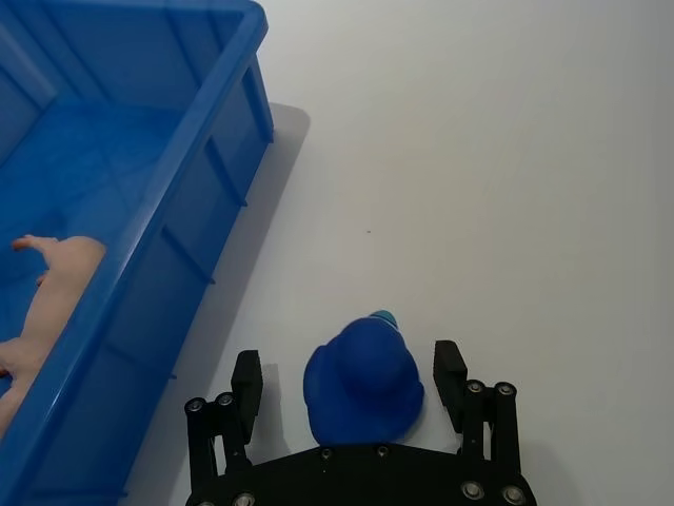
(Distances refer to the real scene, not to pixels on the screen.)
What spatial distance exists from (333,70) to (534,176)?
14.8cm

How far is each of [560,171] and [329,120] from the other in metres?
0.138

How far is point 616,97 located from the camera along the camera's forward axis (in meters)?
0.253

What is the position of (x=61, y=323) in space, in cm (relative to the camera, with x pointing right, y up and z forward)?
(-11.1, -2.8, 16.7)

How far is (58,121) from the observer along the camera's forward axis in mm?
269

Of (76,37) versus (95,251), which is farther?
(76,37)

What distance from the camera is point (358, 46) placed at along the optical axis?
292 millimetres

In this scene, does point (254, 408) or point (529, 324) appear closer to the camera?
point (254, 408)

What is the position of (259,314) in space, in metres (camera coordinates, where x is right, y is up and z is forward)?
(-0.036, -0.030, 0.201)

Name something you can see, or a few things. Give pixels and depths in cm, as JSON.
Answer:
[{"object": "blue doll", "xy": [363, 381], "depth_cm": 14.1}]

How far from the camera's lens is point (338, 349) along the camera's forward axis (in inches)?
5.82

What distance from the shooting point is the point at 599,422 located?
0.552 feet

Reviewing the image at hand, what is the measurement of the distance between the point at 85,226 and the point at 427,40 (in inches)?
9.90

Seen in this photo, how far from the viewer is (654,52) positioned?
0.268 meters

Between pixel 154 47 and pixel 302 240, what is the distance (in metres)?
0.134

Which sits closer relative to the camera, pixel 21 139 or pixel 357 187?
pixel 357 187

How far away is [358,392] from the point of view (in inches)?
5.75

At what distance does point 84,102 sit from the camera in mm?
275
